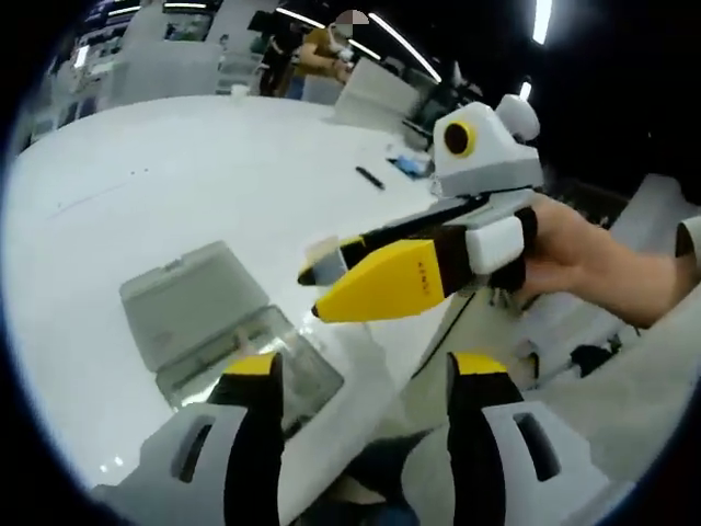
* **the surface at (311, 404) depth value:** 20.1 centimetres
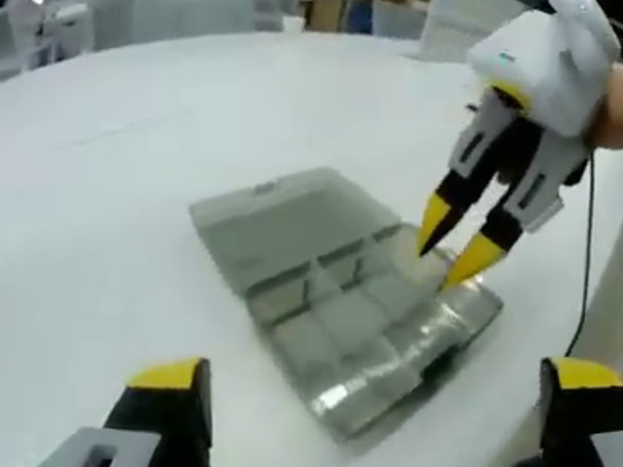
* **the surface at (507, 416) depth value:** 20.6 centimetres
